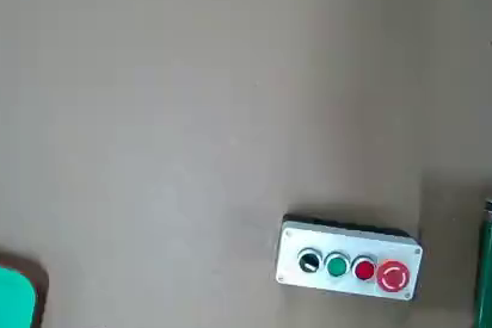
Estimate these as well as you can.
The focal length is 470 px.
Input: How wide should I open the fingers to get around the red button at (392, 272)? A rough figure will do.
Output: approximately 37 mm
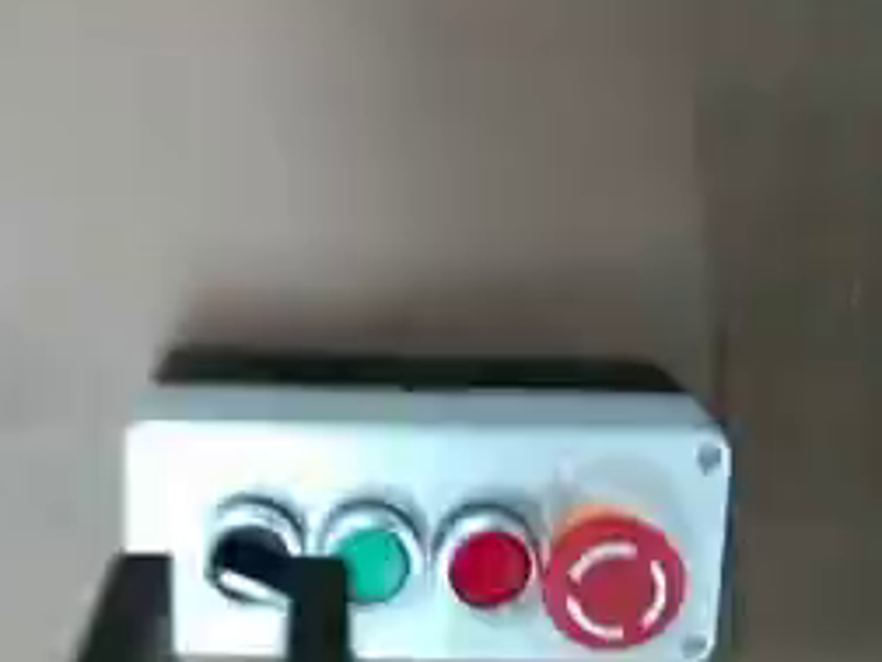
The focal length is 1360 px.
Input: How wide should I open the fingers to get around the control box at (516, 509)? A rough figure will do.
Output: approximately 94 mm
